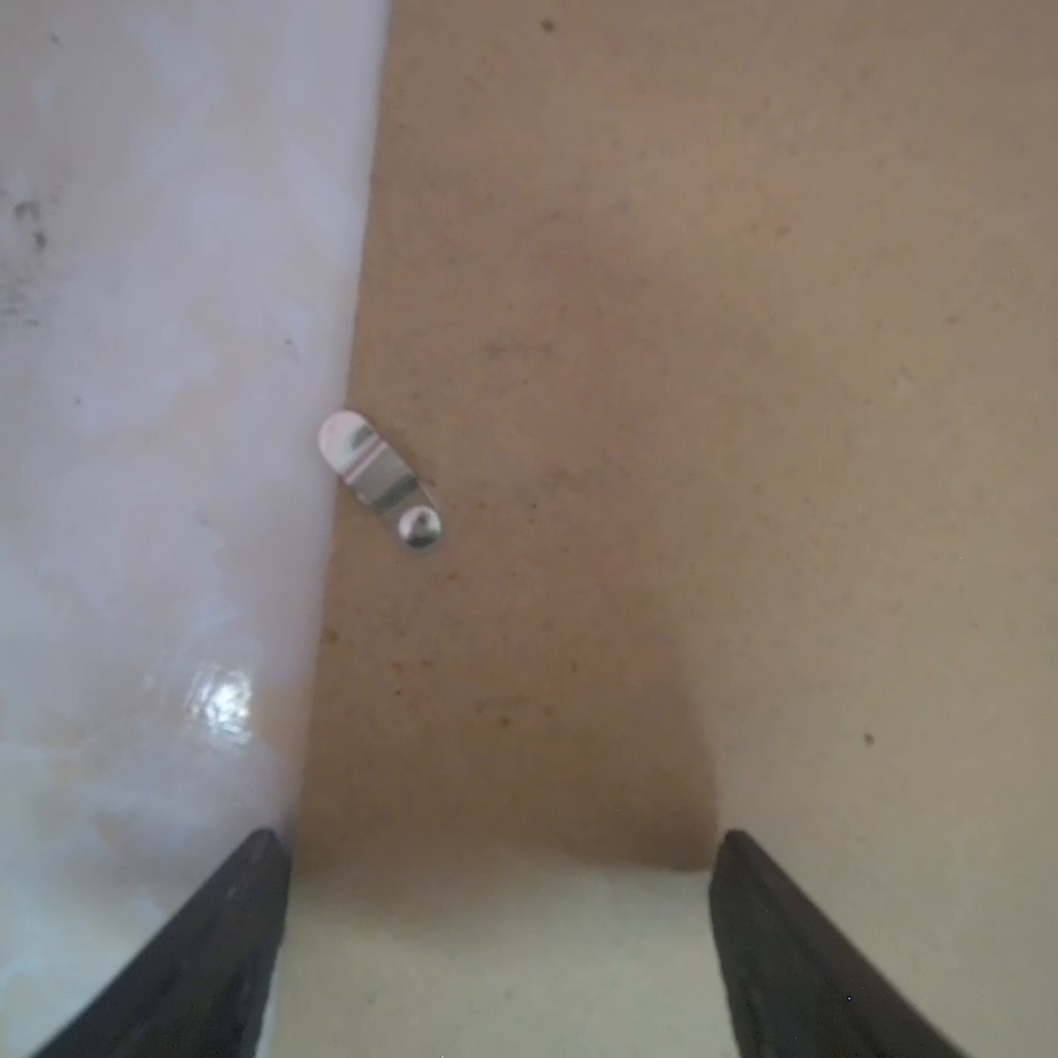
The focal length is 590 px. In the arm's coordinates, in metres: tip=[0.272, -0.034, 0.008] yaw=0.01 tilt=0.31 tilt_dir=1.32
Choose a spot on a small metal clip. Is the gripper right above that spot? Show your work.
Small metal clip: pixel (378, 475)
Going straight down, the gripper lands at: (486, 848)
Gap right in the picture ≈ -0.016 m
Gap up in the picture ≈ 0.059 m
Picture right, in the arm's axes = (cos(yaw), sin(yaw)) = (cos(0.01), sin(0.01)) = (1.000, 0.010)
Picture up, in the arm's axes = (-sin(yaw), cos(yaw)) = (-0.010, 1.000)
Move = gap right * picture right + gap up * picture up = -0.016 * (1.000, 0.010) + 0.059 * (-0.010, 1.000) = (-0.017, 0.059) m
Goal = tip + move = (0.272, -0.034) + (-0.017, 0.059) = (0.255, 0.025) m
Length of the move = sqrt((-0.017)^2 + 0.059^2) = 0.061 m
Lined up (within 0.02 m)? 0.061 >= 0.02, so no
